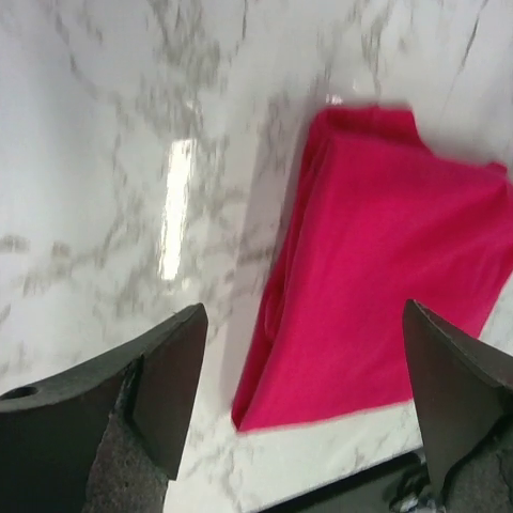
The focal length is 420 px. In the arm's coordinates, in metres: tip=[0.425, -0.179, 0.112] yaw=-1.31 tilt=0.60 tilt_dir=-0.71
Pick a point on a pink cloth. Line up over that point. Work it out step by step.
Pink cloth: pixel (398, 223)
Going straight down, the gripper lands at: (211, 206)
Offset right in the image ≈ 0.095 m
Offset up in the image ≈ -0.017 m
Image right, in the arm's axes = (cos(yaw), sin(yaw)) = (cos(-1.31), sin(-1.31)) = (0.258, -0.966)
Image up, in the arm's axes = (-sin(yaw), cos(yaw)) = (0.966, 0.258)
Move = offset right · image right + offset up · image up = 0.095 · (0.258, -0.966) + (-0.017) · (0.966, 0.258) = (0.008, -0.096) m
New position = tip + move = (0.425, -0.179) + (0.008, -0.096) = (0.433, -0.275) m
Length of the move = √(0.008² + (-0.096)²) = 0.096 m
Lined up to begin with (within 0.02 m)? 0.096 ≥ 0.02, so no
